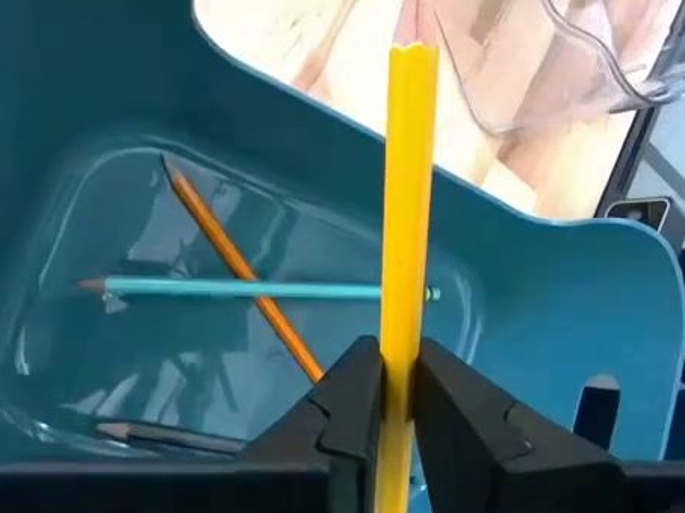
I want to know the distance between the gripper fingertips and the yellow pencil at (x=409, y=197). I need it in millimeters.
41 mm.
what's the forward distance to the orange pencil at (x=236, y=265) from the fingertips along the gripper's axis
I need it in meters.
0.12 m.
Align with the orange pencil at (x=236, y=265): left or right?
Left.
